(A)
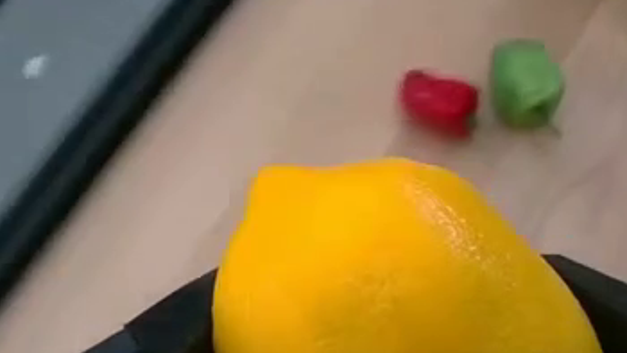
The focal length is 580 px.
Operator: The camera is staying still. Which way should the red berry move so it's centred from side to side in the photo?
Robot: Left
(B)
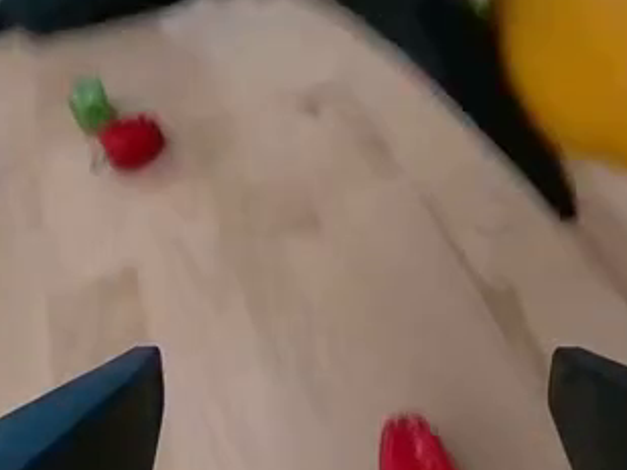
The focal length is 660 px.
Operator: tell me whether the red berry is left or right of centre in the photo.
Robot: Left
